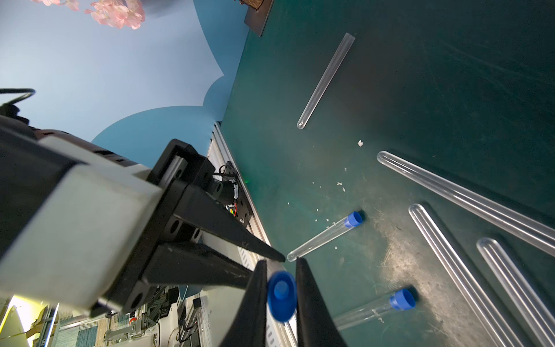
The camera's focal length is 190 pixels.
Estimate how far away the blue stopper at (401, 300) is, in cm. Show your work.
Real size ≈ 2.3 cm
Endpoints: (391, 306), (412, 296)
Size in pixels = √((412 - 391)² + (306 - 296)²) = 23 px
Distance from the camera = focal length × real size / size in pixels = 190 × 2.3 / 23 = 19.0 cm
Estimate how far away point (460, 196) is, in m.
0.174
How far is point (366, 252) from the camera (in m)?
0.240
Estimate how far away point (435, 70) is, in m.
0.197
